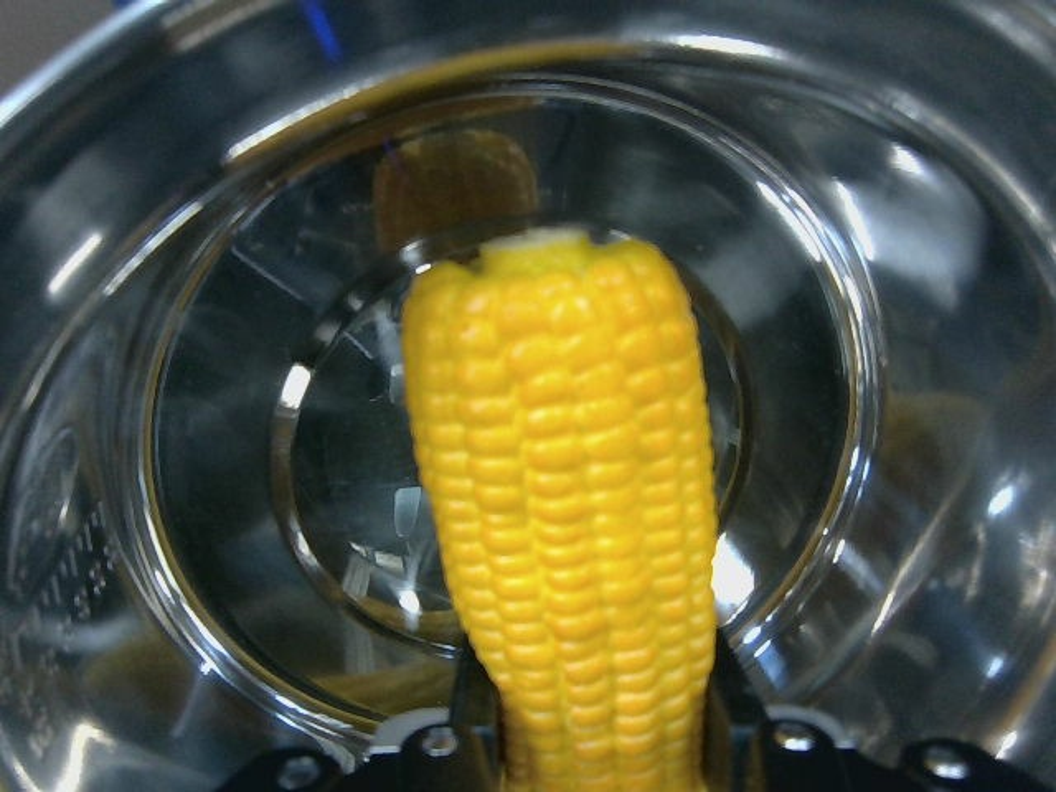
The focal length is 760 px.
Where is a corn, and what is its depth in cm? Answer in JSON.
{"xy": [558, 411], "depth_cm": 10.6}
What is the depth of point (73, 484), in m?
0.150
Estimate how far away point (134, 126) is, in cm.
10.5
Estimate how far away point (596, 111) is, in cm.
14.8
